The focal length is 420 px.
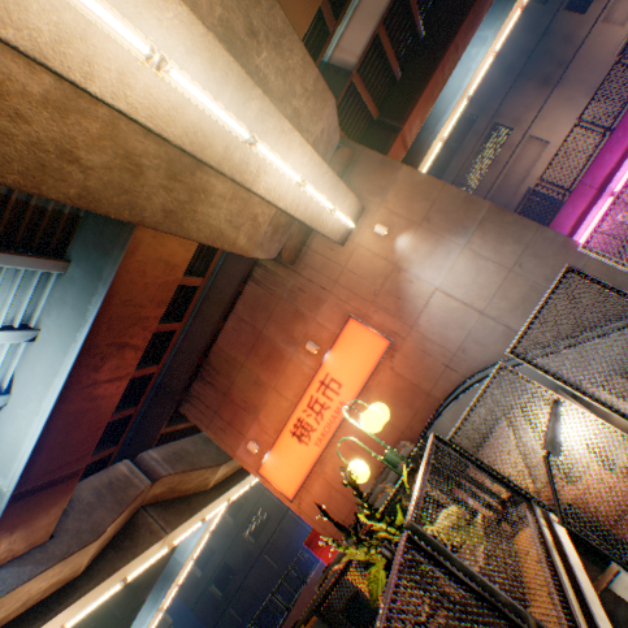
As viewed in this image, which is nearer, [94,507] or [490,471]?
[490,471]

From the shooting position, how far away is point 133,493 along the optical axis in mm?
14455

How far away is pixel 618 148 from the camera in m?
15.8

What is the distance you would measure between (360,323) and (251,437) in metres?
6.03

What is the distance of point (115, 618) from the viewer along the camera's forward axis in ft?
72.4

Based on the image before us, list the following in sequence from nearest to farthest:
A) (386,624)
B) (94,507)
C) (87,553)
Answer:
(386,624) → (87,553) → (94,507)

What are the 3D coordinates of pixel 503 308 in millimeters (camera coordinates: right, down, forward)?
(5621, -176, 12963)

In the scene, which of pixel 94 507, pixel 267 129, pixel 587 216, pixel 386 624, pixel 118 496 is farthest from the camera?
pixel 587 216

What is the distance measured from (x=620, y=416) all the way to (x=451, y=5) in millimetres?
18323

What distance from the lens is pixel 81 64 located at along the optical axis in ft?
13.6

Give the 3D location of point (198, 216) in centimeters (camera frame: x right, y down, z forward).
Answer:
(-233, -195, 809)

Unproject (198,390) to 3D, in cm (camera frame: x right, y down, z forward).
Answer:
(-468, 306, 1643)

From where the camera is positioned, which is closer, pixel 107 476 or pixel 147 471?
pixel 107 476

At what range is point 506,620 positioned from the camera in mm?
2475

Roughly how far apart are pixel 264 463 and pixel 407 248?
29.9ft

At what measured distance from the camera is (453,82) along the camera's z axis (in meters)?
22.0

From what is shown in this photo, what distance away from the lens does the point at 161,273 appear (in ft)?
30.8

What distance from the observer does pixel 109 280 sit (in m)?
8.23

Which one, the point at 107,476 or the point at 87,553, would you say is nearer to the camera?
the point at 87,553

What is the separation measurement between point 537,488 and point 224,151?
6468 millimetres

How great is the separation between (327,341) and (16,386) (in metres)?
9.23

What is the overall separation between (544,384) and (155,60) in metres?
8.70

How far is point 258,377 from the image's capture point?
15580 millimetres
